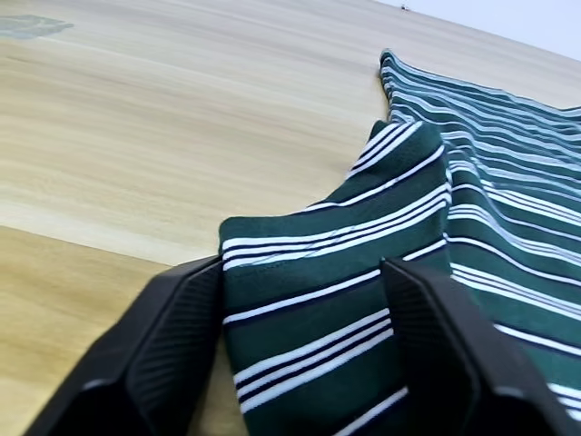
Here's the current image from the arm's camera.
> Distance of the spot at (x=308, y=220) from the lens?
4.6 inches
> Check whether the distance from the camera to the spot at (x=249, y=321) is below 1 inch. Yes or no?
no
> Is the distance from the camera to the spot at (x=550, y=312) smaller than the distance from the camera to the spot at (x=177, y=26)? Yes or no?
yes
> what is distance between the spot at (x=550, y=312) and the spot at (x=177, y=26)
14.0 inches
> Depth to the spot at (x=263, y=58), please.
9.9 inches
